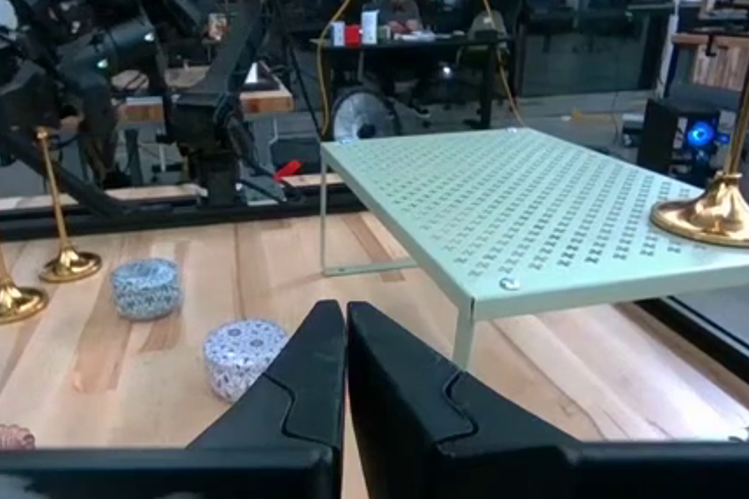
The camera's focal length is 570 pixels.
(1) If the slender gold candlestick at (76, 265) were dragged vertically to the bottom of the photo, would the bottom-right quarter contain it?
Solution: no
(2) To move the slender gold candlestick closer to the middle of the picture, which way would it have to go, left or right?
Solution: right
